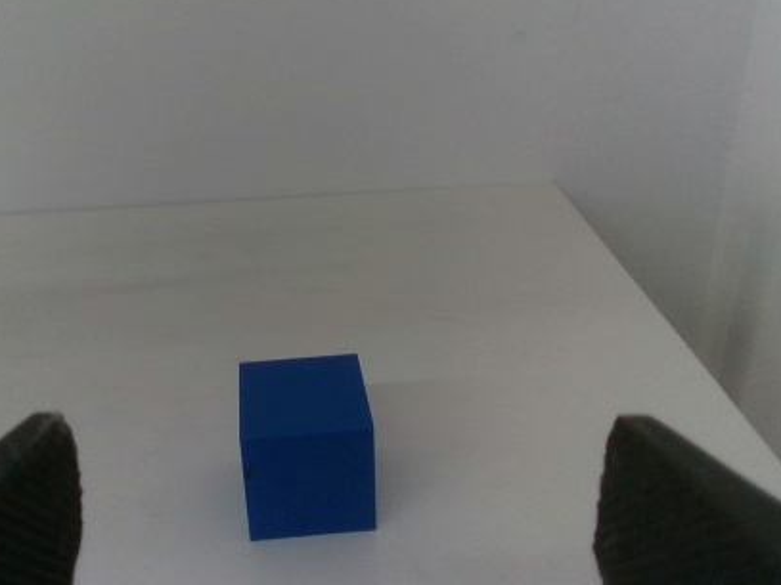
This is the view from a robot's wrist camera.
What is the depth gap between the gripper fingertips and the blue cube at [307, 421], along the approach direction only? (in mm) Around 177 millimeters to go.
